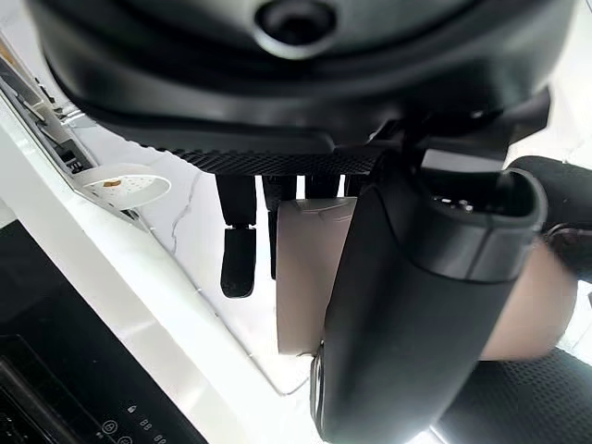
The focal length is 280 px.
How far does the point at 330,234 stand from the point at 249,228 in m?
0.062

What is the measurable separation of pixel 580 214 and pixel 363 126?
9.1 centimetres

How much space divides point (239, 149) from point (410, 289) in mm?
51

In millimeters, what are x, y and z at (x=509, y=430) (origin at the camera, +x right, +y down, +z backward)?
(65, 64, -90)

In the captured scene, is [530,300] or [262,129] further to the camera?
[530,300]

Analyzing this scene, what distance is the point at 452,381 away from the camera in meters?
0.078

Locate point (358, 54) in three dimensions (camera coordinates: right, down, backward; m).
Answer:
(0.008, -0.030, -0.047)

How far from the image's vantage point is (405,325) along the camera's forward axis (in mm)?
66

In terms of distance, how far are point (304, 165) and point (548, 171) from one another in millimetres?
101

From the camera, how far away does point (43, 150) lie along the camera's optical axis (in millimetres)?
268

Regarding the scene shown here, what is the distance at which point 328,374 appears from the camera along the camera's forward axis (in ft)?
0.277

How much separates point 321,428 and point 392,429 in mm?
23

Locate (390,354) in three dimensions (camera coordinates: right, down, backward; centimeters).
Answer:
(2.1, 3.1, -7.1)

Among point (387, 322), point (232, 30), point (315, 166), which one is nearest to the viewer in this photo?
point (232, 30)

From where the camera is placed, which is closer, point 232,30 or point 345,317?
point 232,30

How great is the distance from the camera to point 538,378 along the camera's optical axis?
3.85 inches

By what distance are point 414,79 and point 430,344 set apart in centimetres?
5.9

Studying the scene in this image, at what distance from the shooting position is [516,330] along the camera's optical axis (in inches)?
3.81

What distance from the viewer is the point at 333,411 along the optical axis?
86 millimetres

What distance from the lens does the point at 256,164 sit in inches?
3.68

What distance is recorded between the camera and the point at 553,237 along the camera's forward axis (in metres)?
0.099

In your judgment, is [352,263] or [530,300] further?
[530,300]

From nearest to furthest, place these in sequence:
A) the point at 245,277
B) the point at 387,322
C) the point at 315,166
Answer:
the point at 387,322 < the point at 315,166 < the point at 245,277
